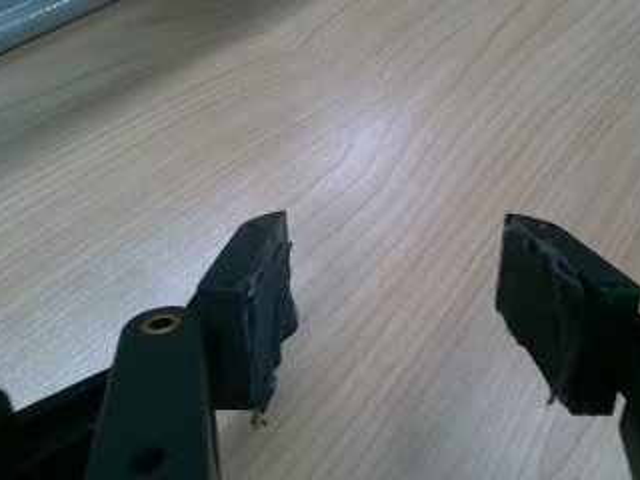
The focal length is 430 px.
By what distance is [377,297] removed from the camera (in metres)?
0.152

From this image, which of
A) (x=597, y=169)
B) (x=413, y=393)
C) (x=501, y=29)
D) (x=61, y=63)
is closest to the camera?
(x=413, y=393)

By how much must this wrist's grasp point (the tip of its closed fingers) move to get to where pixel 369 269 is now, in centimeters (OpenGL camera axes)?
(-0.1, -0.4, -4.4)

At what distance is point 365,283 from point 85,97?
0.120m

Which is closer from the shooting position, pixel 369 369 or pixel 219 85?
pixel 369 369

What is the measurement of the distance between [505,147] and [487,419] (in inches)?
4.65

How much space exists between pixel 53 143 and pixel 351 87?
0.114 meters

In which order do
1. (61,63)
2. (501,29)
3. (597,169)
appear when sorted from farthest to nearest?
(501,29), (597,169), (61,63)

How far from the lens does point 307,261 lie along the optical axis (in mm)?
152

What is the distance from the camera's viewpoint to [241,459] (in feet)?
0.409

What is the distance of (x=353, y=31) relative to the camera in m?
0.201

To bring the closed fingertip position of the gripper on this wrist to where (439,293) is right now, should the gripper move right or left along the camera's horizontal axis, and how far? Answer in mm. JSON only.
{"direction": "right", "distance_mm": 25}

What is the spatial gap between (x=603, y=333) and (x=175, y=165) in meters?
0.138

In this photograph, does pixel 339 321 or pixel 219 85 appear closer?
pixel 339 321

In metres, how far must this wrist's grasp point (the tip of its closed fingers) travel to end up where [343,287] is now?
0.042

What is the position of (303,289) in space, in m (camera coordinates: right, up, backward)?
(-0.005, -0.017, -0.148)

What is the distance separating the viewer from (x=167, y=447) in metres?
0.049

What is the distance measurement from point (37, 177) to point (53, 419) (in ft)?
0.352

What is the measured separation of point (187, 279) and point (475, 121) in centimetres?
14.3

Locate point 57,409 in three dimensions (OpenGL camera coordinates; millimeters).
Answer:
(-37, -24, -64)

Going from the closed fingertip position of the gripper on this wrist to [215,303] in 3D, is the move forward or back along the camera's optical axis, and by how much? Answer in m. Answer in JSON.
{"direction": "back", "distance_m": 0.040}

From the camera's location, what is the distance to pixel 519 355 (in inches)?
6.05

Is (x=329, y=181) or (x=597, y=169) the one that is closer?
(x=329, y=181)

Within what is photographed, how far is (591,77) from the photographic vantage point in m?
0.226

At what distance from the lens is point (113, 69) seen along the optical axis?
0.167 meters

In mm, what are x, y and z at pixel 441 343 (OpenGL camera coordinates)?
(43, -36, -150)

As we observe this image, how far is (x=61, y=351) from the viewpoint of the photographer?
127 mm
